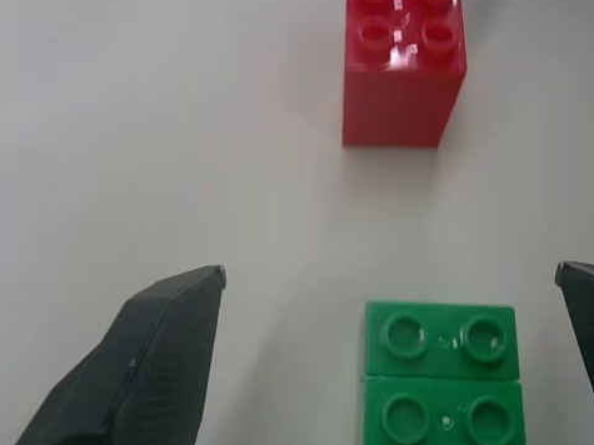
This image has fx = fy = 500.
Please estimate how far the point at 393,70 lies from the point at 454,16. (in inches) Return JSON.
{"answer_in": 1.0}
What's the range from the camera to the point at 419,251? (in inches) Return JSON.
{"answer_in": 5.9}
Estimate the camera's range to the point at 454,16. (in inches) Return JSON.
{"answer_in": 5.5}
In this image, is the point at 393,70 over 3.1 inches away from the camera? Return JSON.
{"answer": true}
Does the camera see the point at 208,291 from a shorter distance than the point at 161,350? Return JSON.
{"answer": false}
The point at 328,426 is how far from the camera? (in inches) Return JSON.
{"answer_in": 4.9}
